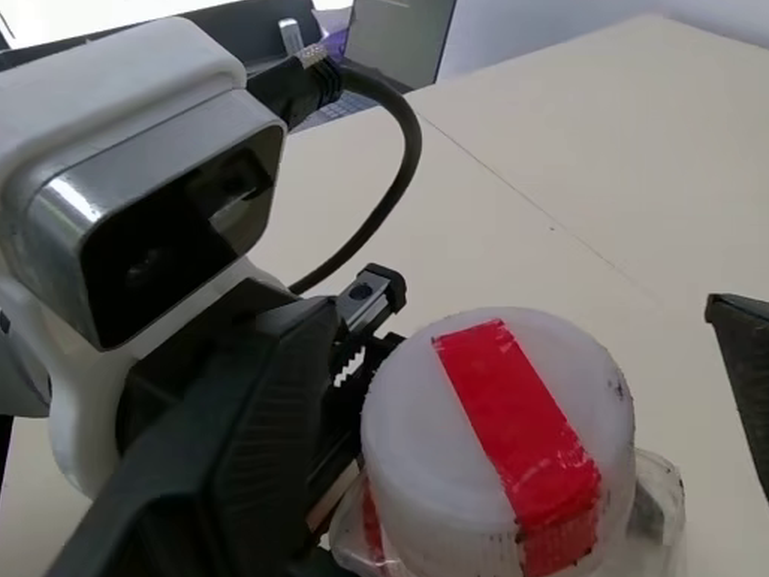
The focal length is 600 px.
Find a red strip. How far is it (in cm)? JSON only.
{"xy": [549, 476], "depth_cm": 7.3}
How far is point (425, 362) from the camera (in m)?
0.085
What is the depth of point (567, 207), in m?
0.488
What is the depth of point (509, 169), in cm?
54.7
